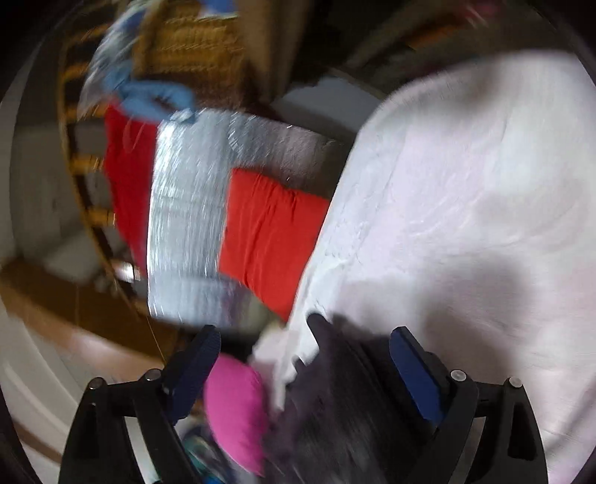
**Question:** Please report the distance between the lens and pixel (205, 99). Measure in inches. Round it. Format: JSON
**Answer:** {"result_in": 13}

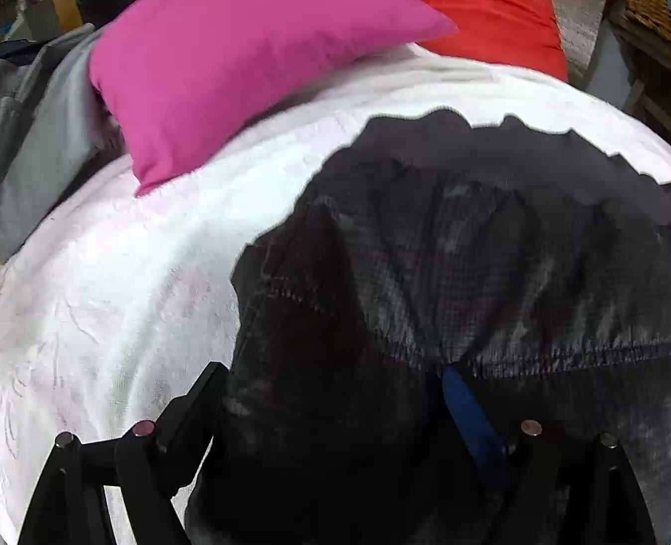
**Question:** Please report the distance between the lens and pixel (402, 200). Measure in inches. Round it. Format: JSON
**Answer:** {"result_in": 6}

